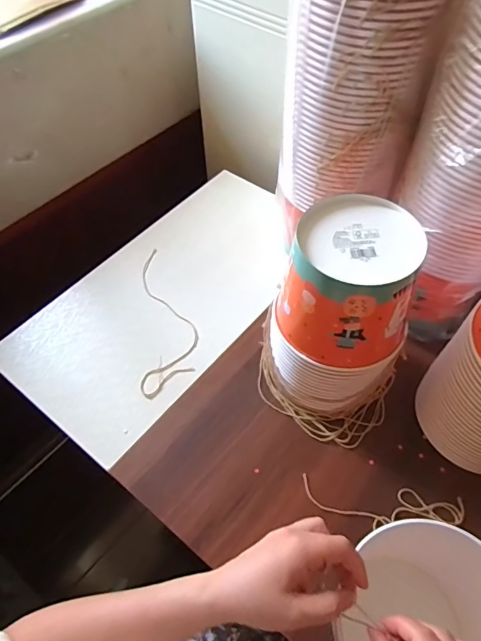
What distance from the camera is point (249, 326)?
2.285ft

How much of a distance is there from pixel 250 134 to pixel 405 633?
1.033 m

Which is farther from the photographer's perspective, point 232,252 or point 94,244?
point 94,244

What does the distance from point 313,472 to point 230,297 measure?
31.3 centimetres

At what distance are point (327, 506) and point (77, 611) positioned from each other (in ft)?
0.995

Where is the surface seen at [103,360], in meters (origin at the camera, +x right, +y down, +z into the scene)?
(-0.210, 0.062, 0.667)

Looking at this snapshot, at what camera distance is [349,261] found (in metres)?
0.451

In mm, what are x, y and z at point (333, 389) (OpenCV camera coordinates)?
(120, 90, 563)

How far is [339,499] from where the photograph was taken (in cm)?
53.9

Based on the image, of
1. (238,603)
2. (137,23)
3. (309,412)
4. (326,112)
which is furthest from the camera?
(137,23)

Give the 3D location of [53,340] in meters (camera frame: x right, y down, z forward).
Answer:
(-0.296, 0.033, 0.693)

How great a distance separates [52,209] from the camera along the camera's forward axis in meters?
0.988

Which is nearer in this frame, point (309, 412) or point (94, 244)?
point (309, 412)

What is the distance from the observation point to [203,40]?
922mm

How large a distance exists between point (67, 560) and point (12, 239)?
2.861ft

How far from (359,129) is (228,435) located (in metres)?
0.420

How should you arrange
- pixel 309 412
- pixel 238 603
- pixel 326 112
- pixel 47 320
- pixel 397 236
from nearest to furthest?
pixel 238 603 < pixel 397 236 < pixel 326 112 < pixel 309 412 < pixel 47 320

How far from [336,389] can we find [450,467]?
185 millimetres

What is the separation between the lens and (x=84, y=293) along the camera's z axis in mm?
754

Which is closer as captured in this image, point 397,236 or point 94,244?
point 397,236

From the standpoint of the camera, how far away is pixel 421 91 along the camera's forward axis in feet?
1.681

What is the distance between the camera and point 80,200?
1.031 m

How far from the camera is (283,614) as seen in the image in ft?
1.006
